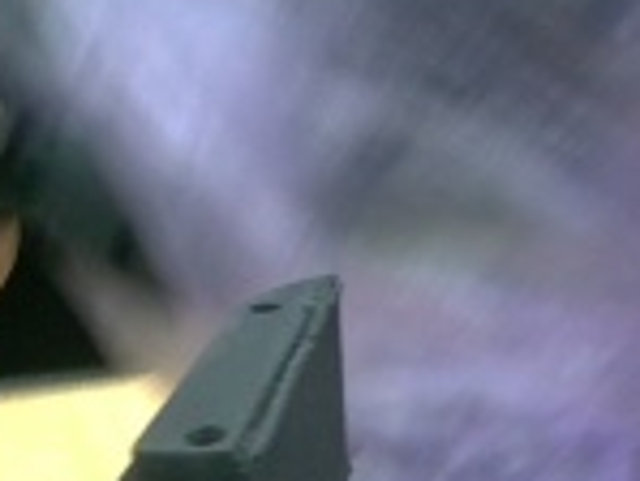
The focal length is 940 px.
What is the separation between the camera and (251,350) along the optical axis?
8.5 cm

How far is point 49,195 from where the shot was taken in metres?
0.167

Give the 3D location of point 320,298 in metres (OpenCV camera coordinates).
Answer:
(0.000, 0.006, 0.096)

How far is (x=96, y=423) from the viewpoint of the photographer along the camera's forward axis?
0.573 meters

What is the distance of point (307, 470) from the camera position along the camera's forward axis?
0.084 m

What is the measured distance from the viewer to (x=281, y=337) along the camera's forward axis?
8.7 cm

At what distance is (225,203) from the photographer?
15.5 cm

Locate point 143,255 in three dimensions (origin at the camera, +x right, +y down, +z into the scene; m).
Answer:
(-0.028, 0.003, 0.165)

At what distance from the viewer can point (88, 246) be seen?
0.549 feet

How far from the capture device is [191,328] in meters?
0.166

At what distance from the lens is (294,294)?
0.318ft

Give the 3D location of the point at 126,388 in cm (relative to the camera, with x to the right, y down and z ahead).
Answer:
(-11.6, 9.3, 60.9)
